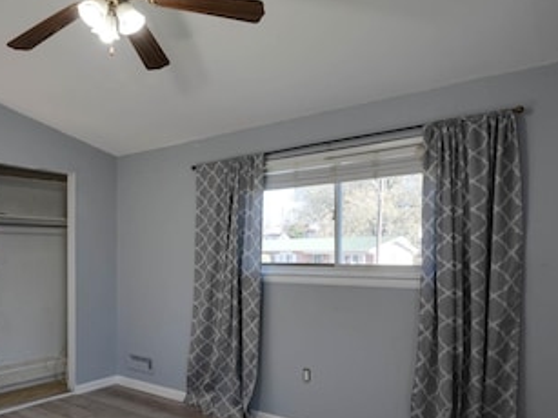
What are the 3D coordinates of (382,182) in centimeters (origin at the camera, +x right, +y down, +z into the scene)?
(67, -15, 323)

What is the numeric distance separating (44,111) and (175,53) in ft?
5.12

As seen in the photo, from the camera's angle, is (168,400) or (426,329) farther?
(168,400)

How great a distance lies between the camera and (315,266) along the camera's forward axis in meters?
3.36

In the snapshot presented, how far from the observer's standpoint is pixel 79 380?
12.6ft

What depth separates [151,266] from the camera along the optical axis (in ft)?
13.7

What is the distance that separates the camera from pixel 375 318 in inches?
121

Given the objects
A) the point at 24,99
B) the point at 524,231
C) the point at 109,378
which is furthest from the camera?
the point at 109,378

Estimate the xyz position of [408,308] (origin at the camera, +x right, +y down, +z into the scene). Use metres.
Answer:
(0.80, 0.66, 2.98)

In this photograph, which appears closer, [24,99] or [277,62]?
[277,62]

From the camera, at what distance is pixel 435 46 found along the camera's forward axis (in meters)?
2.68

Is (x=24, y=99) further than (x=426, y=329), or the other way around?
(x=24, y=99)

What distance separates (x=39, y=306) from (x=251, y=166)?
8.11 feet

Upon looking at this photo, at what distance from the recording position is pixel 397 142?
315cm

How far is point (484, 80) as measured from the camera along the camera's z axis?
2.94 meters

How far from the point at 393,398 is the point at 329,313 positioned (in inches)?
27.0

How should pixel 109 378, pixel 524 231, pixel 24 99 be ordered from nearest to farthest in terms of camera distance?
pixel 524 231, pixel 24 99, pixel 109 378

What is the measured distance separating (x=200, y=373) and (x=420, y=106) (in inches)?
104

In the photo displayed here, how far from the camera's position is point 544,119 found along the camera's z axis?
9.09ft

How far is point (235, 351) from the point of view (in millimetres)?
3442

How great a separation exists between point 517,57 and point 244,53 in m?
1.48

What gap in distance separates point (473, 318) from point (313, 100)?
5.71ft

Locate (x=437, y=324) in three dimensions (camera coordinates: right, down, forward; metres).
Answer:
(0.92, 0.72, 2.80)
